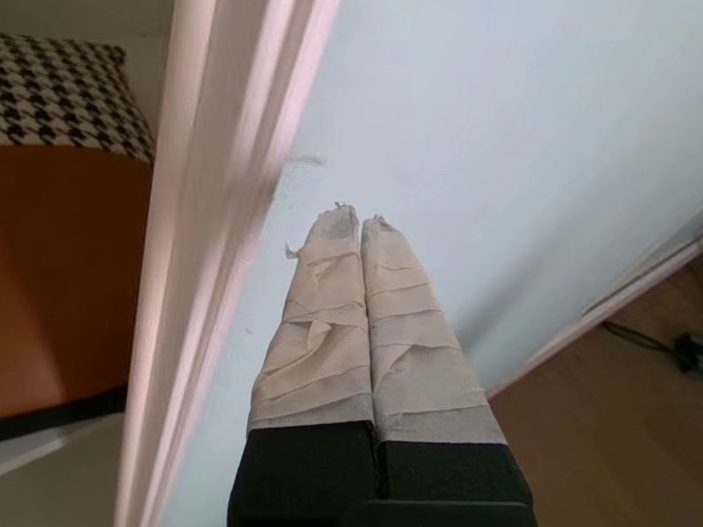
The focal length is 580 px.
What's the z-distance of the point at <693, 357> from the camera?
I'd estimate 56.9 inches.
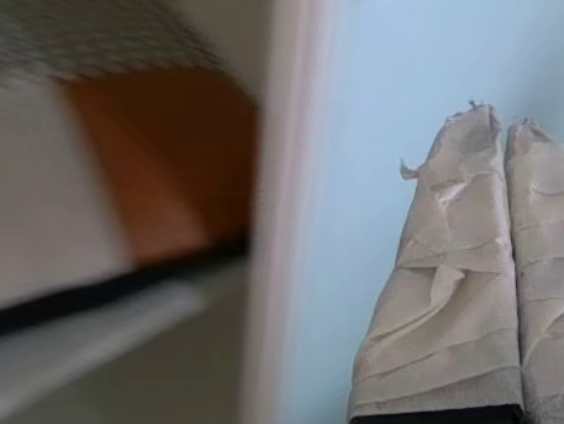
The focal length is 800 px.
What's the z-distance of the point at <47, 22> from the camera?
I'd estimate 36.5 inches.
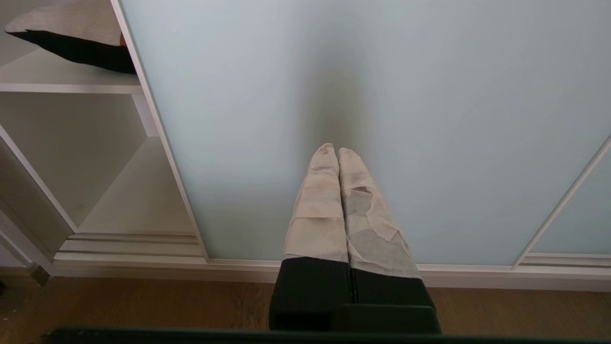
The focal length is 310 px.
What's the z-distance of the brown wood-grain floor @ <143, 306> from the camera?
I'd estimate 32.2 inches.
